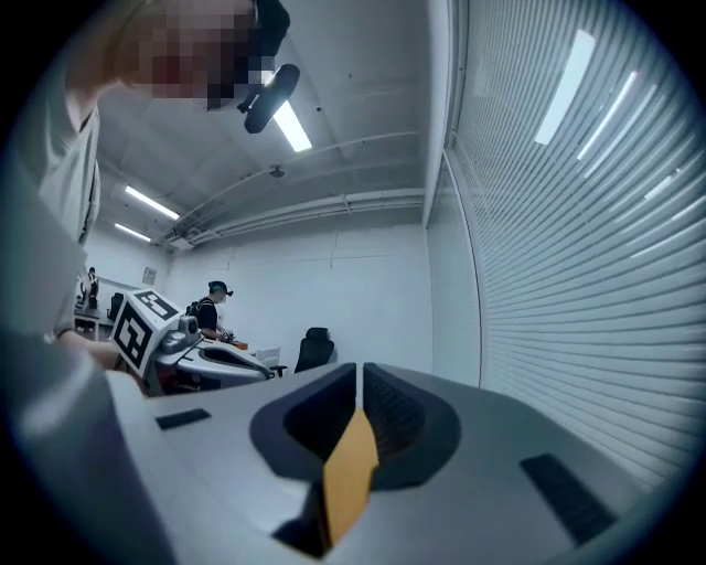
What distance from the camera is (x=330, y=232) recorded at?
2.577 meters

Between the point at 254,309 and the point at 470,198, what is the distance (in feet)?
10.351

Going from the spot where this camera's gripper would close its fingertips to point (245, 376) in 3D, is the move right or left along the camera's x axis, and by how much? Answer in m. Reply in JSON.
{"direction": "left", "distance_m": 0.120}

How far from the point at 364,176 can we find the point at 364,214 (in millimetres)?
626

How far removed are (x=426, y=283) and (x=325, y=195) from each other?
1.961 meters

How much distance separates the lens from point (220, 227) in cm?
260.6

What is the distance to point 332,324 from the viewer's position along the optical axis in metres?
2.202

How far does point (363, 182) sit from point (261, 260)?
2221 mm

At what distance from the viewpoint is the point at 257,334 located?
2.456 m

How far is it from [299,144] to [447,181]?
4.757 ft

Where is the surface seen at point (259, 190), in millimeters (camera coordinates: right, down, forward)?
(-1708, -1567, 2516)

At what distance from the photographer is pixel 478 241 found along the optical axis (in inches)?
26.75

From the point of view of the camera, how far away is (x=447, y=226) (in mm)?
1146

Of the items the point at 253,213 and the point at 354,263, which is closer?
the point at 354,263

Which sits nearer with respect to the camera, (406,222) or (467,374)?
(467,374)

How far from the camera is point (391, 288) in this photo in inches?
83.33

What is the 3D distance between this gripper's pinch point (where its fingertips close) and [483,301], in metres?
0.785

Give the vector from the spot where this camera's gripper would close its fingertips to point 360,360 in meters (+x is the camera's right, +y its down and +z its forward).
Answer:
(0.066, 1.002, 1.892)

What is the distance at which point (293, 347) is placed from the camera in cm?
226.1

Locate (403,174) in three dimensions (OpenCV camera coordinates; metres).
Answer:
(0.729, -1.583, 2.252)

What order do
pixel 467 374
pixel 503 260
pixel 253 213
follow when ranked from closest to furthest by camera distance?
pixel 503 260 → pixel 467 374 → pixel 253 213

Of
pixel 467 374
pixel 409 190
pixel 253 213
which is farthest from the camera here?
pixel 253 213

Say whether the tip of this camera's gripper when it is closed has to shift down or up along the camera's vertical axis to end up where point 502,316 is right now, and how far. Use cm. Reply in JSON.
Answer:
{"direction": "down", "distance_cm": 8.9}

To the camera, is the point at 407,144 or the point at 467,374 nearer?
the point at 467,374

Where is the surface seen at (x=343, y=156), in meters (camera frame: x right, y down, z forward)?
(-0.178, -1.816, 2.138)

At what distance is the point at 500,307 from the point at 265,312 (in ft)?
9.515

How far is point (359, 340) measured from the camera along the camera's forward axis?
2.063m
